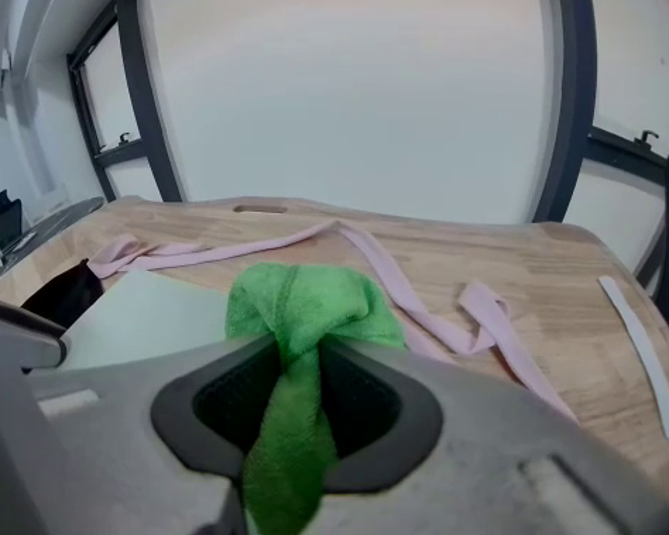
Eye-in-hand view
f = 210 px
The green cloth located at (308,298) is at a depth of 10 cm.
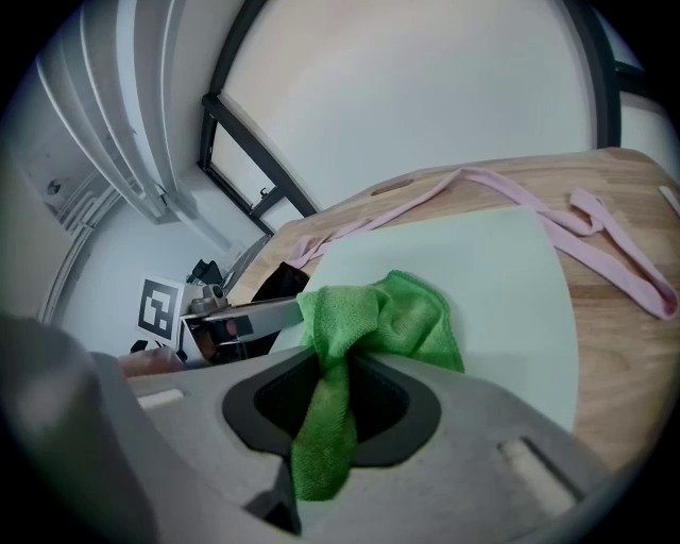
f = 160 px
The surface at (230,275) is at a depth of 119 cm.
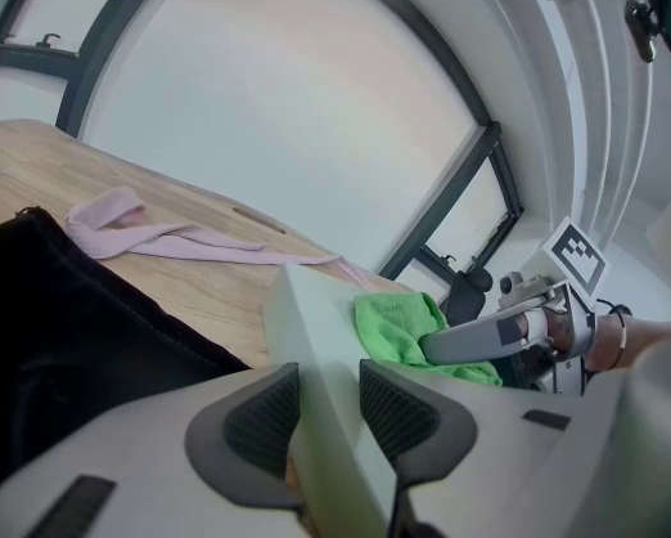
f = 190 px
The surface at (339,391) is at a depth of 11 cm.
